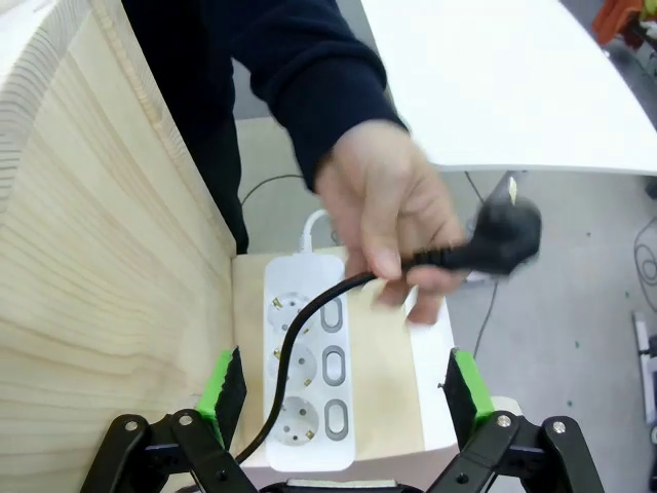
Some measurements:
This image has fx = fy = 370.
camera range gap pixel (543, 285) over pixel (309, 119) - 111 cm
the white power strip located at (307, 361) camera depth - 28 cm
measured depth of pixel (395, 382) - 31 cm
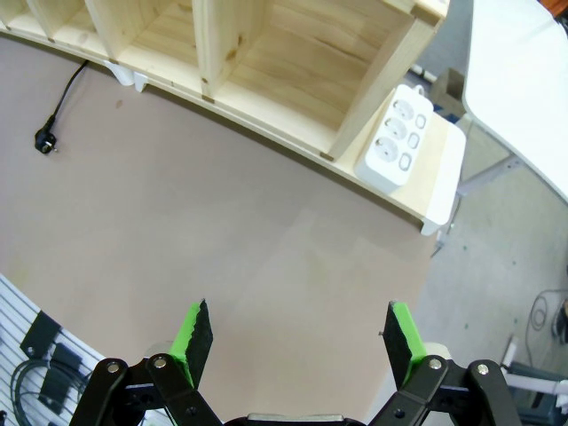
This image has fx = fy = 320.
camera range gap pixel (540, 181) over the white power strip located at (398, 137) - 133 cm
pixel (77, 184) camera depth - 44 cm
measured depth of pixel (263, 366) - 42 cm
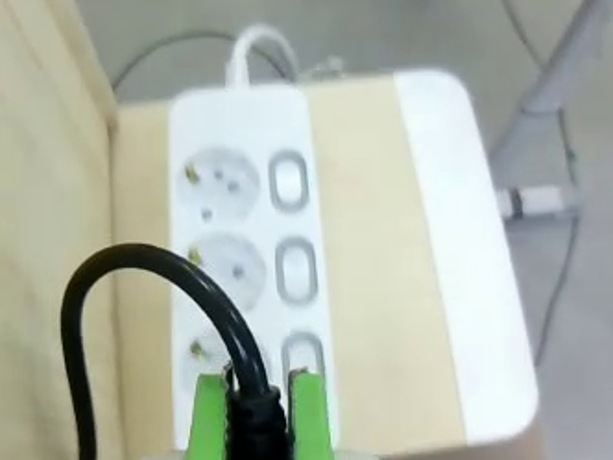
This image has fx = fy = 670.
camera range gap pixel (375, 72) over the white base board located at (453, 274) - 111 cm
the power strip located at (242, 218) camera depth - 29 cm
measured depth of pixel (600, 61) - 151 cm
